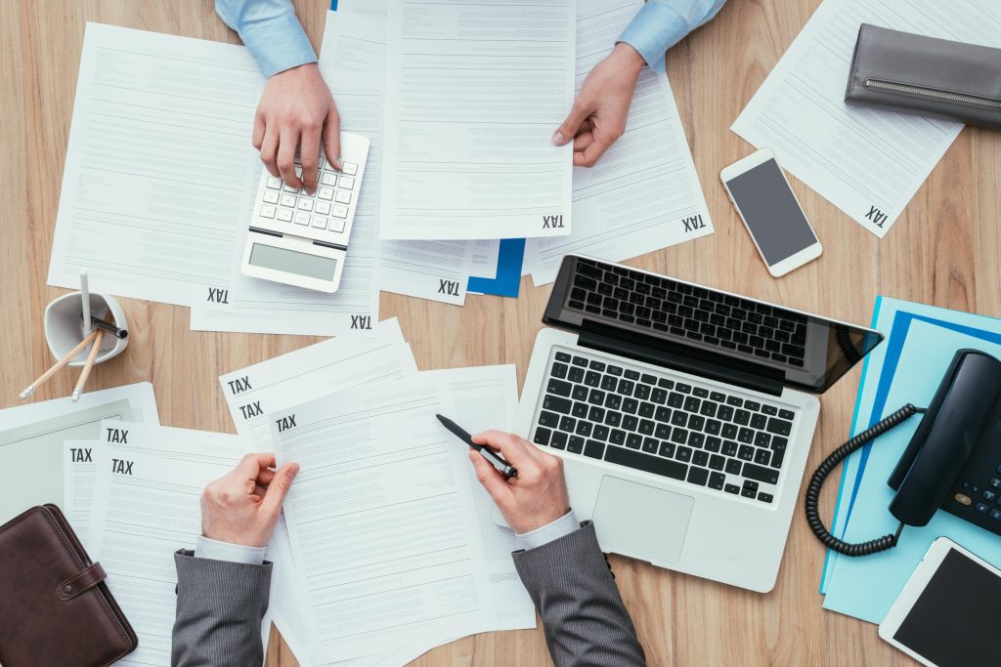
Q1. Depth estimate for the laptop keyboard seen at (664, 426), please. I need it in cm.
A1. 110.0

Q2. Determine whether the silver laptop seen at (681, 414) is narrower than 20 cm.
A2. No

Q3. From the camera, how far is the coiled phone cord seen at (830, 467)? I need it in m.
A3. 1.119

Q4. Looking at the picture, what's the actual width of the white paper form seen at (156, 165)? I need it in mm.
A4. 210

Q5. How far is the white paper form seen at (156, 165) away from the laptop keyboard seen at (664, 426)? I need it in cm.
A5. 62.6

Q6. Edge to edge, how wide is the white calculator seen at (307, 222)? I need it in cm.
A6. 11.5

